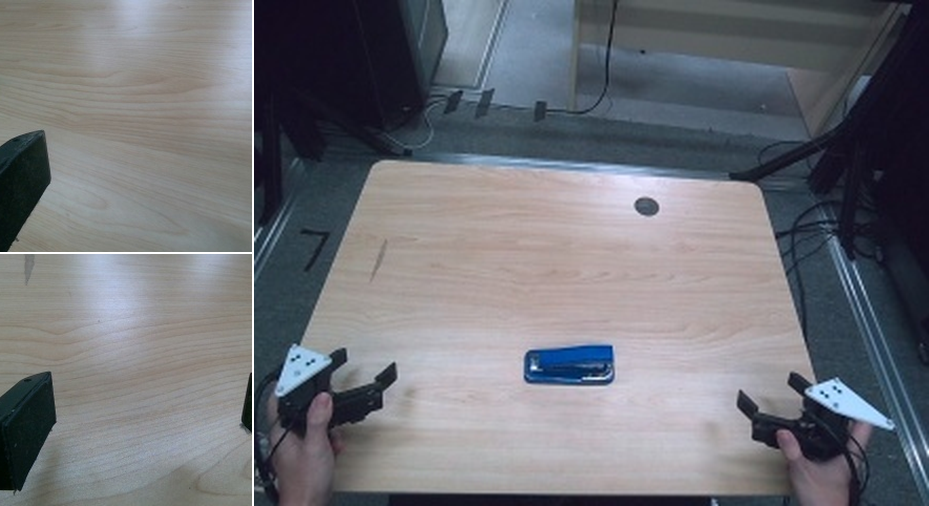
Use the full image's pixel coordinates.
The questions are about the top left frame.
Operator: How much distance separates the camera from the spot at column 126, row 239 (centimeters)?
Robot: about 12.6 centimeters
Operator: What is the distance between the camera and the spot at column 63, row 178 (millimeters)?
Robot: about 159 millimeters
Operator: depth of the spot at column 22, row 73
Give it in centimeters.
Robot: about 26.5 centimeters
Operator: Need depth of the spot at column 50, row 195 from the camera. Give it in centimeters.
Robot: about 15.1 centimeters
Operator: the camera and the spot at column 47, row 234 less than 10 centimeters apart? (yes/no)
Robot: no
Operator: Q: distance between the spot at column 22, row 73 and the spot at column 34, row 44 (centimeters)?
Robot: about 6.9 centimeters
